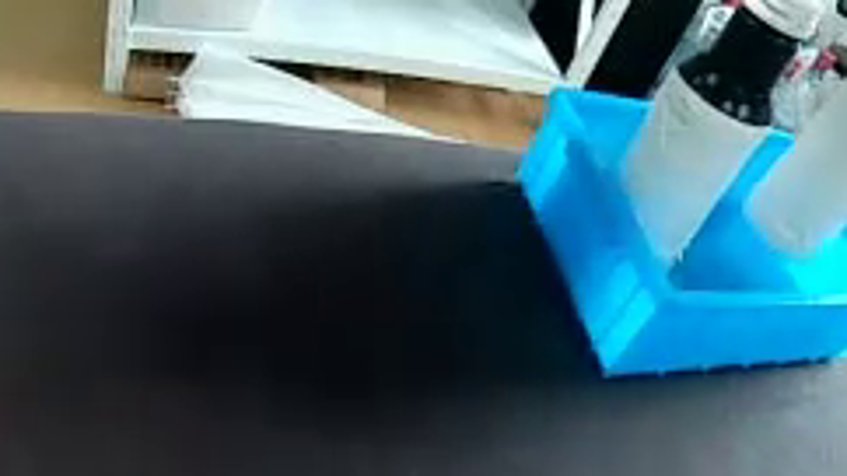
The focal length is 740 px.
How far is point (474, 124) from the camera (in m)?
1.765
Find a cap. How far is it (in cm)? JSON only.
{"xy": [771, 1], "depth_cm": 34.2}
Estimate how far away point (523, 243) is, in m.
0.440
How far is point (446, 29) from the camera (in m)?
1.751
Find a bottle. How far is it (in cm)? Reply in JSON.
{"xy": [708, 124], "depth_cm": 37.2}
